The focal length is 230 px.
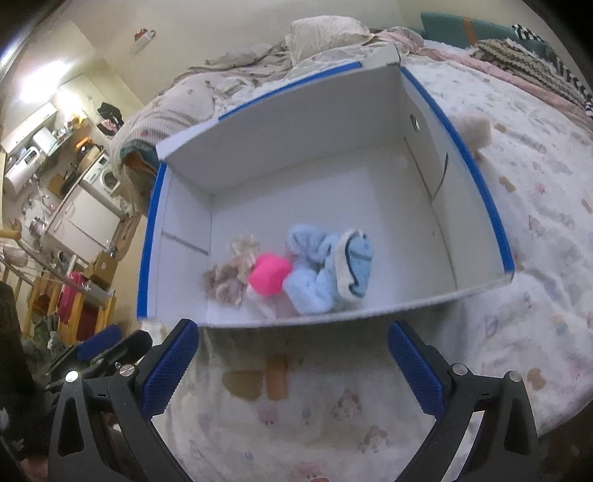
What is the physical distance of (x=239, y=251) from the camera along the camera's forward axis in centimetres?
28.8

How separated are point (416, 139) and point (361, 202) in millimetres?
110

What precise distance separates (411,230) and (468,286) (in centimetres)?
9.3

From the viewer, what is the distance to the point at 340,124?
0.813ft

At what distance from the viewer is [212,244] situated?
0.346 m

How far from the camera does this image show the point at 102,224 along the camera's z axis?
6.337 feet

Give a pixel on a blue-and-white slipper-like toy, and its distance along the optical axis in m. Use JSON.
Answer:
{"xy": [356, 263], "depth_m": 0.195}

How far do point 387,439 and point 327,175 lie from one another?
1.048ft

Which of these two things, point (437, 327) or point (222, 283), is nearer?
point (437, 327)

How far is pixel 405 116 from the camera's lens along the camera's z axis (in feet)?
0.731

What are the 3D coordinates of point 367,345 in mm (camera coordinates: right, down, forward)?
(73, 88, 209)

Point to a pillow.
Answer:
[325,33]

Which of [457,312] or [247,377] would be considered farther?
[247,377]

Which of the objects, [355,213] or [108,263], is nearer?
[355,213]

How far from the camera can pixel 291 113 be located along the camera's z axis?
23.1 cm

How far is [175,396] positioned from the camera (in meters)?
0.253

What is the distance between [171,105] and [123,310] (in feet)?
4.821

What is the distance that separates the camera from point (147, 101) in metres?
1.187

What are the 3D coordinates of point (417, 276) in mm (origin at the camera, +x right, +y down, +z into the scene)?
(130, 20, 218)
